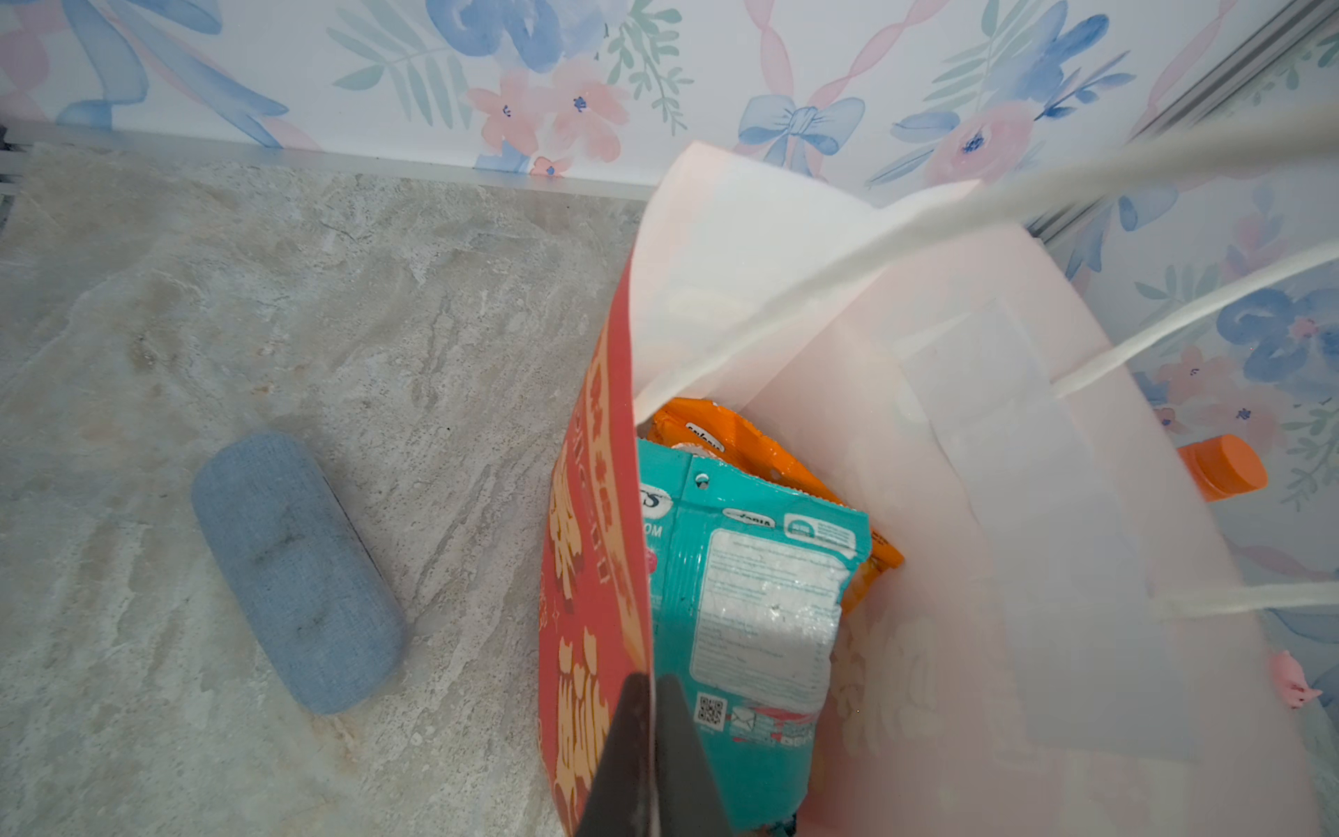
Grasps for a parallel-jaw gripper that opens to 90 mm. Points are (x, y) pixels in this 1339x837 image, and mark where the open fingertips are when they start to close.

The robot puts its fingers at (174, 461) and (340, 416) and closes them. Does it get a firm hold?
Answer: No

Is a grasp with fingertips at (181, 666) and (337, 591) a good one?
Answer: No

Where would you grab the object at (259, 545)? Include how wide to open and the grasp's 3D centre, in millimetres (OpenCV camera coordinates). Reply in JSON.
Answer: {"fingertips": [[229, 619], [381, 527]], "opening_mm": 83, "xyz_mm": [-207, 78, 278]}

